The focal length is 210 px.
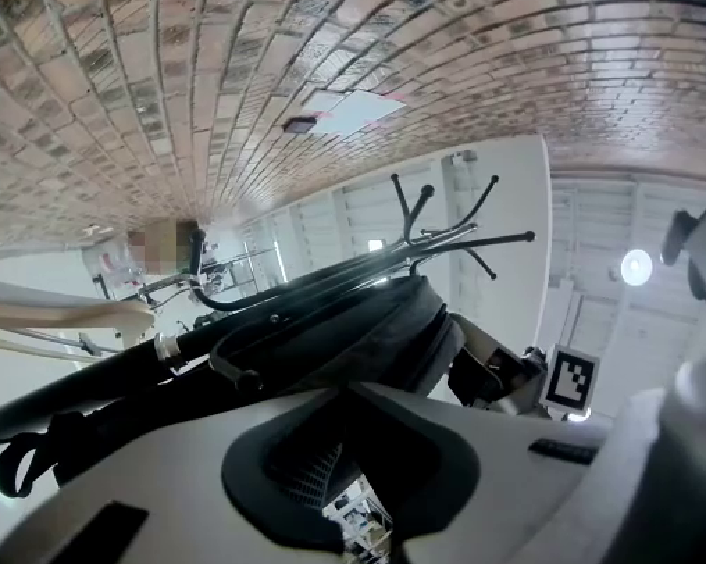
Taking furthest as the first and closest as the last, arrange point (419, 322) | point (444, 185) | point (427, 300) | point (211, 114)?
point (444, 185), point (211, 114), point (427, 300), point (419, 322)

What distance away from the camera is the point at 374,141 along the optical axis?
897 mm

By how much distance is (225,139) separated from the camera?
533 millimetres

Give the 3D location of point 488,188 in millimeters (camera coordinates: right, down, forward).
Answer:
(350, -241, 466)

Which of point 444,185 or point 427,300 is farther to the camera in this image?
point 444,185

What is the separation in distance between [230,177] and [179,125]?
2.131 ft

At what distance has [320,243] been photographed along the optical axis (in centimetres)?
358.0

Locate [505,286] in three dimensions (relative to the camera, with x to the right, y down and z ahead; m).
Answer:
(1.098, 0.033, 1.340)

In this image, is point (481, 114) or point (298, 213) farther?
point (298, 213)

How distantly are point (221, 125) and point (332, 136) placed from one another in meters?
0.45

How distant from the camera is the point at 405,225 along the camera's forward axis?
1.143 feet

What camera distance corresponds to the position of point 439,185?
1607 mm

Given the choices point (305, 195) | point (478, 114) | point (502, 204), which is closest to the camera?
point (478, 114)

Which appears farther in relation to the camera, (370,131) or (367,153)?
(367,153)

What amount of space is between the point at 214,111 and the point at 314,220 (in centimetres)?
317.4

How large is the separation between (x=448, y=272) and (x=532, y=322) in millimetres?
856

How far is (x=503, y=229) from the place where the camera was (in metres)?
1.22

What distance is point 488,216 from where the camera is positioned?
1.28 meters

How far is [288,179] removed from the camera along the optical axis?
1.43 m

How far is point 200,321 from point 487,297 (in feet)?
14.86

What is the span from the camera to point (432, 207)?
5.824 feet

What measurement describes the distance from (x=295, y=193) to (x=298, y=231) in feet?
5.37

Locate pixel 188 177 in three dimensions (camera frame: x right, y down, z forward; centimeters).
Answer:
(-73.0, -47.6, 72.4)
